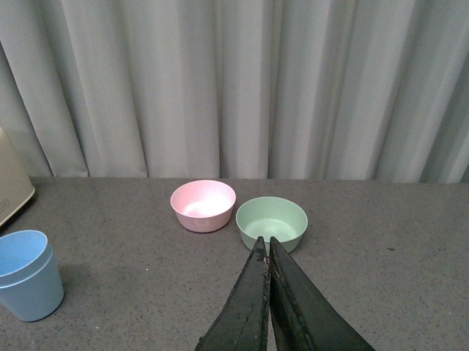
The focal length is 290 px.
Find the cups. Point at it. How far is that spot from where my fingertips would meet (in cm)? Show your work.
Where the fingertips would meet: at (257, 244), depth: about 10.0 cm
Cups: at (26, 275), depth: about 33.4 cm
Forward = object depth - fingertip depth = 33.4 - 10.0 = 23.4 cm
Right of the fingertips: about -24.8 cm
Down from the fingertips: about 8.9 cm
Straight-line distance = sqrt(forward^2 + right^2 + down^2) = sqrt(23.4^2 + (-24.8)^2 + 8.9^2) = 35.2 cm
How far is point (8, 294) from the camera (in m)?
0.33
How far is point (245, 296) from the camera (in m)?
0.07
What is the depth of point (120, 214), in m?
0.57
